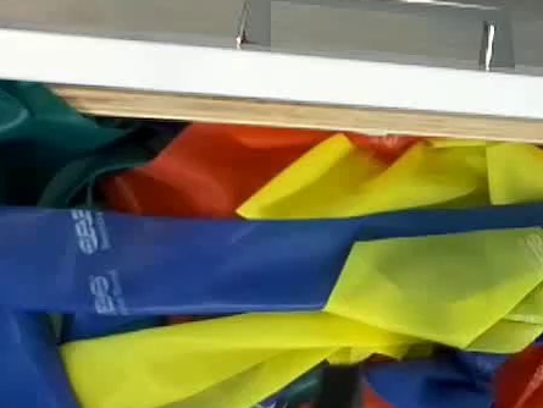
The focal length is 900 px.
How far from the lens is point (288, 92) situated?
1.322 ft

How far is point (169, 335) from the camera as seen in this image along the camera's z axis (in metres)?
0.452

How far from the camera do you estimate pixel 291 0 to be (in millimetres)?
470

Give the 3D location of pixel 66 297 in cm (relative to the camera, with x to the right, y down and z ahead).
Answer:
(-9.4, 4.5, 44.1)

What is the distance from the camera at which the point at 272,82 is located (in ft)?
1.317

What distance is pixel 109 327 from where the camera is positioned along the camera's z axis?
0.460 meters

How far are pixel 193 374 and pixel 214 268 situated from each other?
59 mm

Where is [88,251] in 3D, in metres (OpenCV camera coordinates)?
(-0.083, 0.023, 0.440)

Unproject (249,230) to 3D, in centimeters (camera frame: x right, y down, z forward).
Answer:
(-1.0, 1.3, 44.2)

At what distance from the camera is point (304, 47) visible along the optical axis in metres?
0.489

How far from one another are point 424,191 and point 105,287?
16.4cm

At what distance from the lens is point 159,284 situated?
1.453ft

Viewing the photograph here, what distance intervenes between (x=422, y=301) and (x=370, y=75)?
0.122m

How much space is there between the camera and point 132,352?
454 mm

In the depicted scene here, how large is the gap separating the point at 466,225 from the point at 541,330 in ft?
0.226

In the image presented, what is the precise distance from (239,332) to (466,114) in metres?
0.155

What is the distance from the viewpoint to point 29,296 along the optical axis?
441 mm

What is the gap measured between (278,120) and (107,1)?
880mm
